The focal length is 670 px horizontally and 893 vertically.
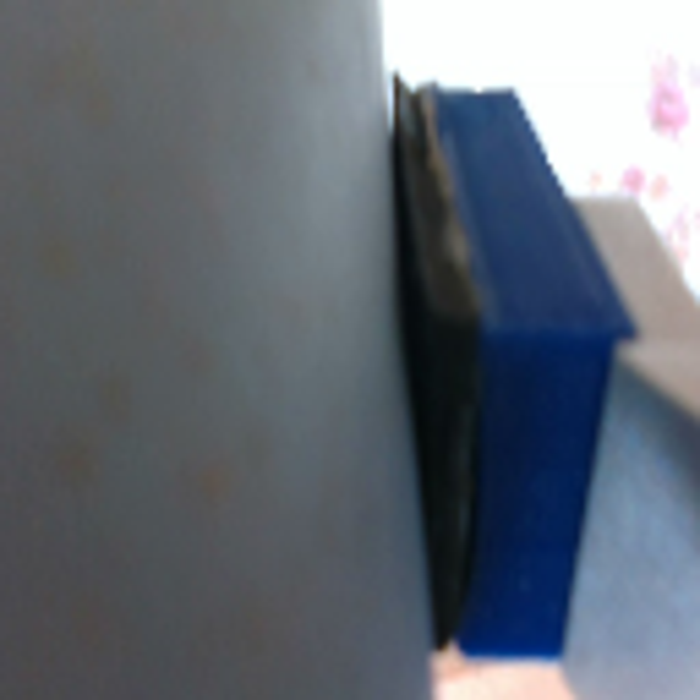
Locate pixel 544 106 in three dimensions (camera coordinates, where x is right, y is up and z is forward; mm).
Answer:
(168, 158, 592)

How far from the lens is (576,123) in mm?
595

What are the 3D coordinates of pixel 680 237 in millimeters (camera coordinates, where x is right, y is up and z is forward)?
(308, 77, 637)

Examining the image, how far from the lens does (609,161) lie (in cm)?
60.8

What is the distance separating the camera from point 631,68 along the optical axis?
0.575 meters

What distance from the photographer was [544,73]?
58.0cm

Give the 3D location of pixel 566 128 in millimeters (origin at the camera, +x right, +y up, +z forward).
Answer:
(189, 145, 598)

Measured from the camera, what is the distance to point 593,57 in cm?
57.2

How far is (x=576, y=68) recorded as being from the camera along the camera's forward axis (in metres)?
0.577

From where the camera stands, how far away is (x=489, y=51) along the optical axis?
574mm

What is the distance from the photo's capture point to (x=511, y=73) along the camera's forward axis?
581 mm

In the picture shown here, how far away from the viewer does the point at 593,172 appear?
612 mm
